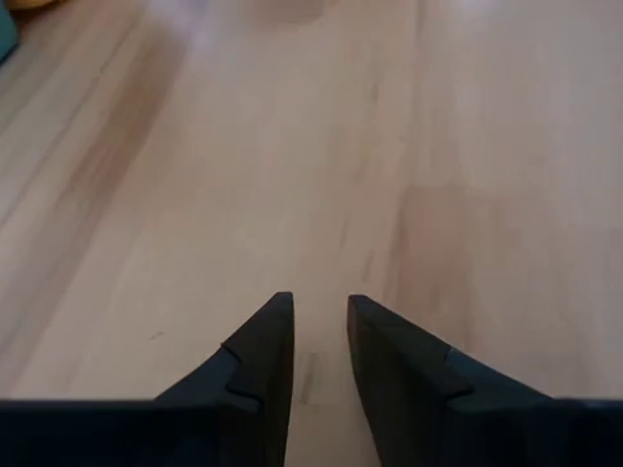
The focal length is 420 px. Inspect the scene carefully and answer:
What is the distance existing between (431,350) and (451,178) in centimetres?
8.0

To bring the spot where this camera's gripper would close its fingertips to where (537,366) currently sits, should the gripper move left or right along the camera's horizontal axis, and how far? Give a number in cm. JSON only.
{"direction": "right", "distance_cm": 5.3}

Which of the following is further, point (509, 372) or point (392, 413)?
point (509, 372)

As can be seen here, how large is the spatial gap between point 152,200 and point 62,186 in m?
0.048

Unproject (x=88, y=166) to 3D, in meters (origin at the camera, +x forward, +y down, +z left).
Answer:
(0.177, -0.029, 0.098)

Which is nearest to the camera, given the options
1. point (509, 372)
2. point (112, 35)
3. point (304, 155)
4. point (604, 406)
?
point (604, 406)

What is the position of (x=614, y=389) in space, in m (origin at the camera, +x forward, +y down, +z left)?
(0.099, 0.035, -0.068)

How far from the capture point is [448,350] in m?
0.074

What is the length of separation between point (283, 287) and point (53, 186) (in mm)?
119

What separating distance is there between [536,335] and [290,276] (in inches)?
2.66

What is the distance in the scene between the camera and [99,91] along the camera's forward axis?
210 mm

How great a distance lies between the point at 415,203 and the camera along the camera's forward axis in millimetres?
137

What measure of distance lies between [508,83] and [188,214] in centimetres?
12.6

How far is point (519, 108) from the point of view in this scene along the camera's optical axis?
151 millimetres

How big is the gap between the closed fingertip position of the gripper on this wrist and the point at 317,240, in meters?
0.031

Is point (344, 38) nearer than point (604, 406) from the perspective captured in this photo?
No

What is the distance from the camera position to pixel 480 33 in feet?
0.584

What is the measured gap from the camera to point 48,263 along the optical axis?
0.151 metres

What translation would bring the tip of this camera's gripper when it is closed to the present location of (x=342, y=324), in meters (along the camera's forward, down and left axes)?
(0.009, 0.005, -0.006)

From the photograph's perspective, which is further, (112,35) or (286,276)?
(112,35)

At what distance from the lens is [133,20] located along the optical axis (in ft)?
0.805

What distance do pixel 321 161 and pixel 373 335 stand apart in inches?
3.28

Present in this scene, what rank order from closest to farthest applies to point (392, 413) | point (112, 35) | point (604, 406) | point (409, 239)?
point (604, 406) < point (392, 413) < point (409, 239) < point (112, 35)

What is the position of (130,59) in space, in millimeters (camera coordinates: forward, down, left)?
(221, -95, 98)

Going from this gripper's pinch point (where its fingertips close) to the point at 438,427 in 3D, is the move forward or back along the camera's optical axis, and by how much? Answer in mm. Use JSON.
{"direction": "back", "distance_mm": 49}

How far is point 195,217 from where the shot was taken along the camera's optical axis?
0.150 meters

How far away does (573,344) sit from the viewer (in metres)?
0.106
